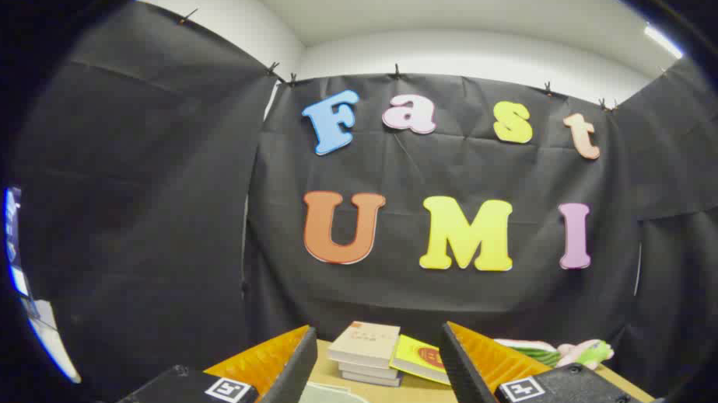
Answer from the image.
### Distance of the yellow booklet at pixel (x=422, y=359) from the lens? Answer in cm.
Approximately 51.9 cm.

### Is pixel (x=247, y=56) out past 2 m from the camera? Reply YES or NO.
NO.

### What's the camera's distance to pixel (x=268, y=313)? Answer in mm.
Approximately 939 mm.

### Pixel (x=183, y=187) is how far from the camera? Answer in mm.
Approximately 777 mm.

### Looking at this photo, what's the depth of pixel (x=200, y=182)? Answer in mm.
Approximately 840 mm.

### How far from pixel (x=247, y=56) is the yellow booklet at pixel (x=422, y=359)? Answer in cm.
Approximately 156.9 cm.

